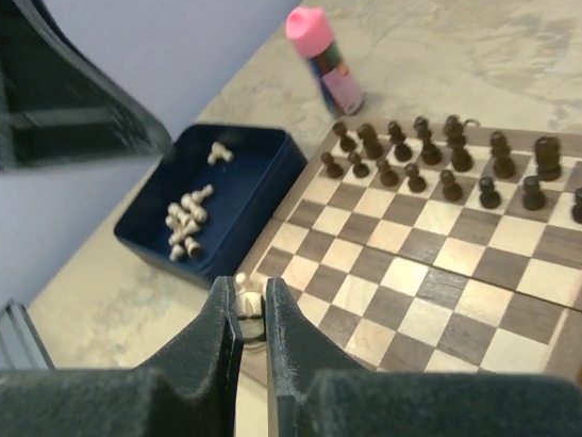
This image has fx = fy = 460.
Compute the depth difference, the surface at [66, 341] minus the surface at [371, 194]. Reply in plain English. Roughly 12.0 centimeters farther from the camera.
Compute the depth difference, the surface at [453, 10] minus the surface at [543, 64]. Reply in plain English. Roughly 11.4 centimeters farther from the camera.
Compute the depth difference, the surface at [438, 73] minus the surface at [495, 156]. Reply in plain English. Roughly 15.7 centimeters farther from the camera.
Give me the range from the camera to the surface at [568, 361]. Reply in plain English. Around 28.4 centimeters.
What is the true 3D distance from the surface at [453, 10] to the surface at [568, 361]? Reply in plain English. The distance is about 44.9 centimeters.
